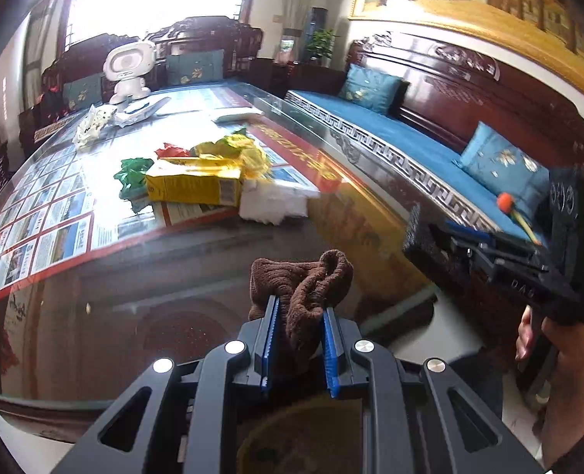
What's the distance to pixel (369, 382) from the camera position? Answer in a sentence.
Answer:
Pixel (369, 382) lies at roughly 0.06 meters from the camera.
Pixel (337, 404) or pixel (152, 102): which one is farther away from the camera? Answer in a sentence.
Answer:
Between pixel (337, 404) and pixel (152, 102), the one lying at greater depth is pixel (152, 102).
Is it more than 0.08 meters from the camera to pixel (159, 275)?
Answer:
Yes
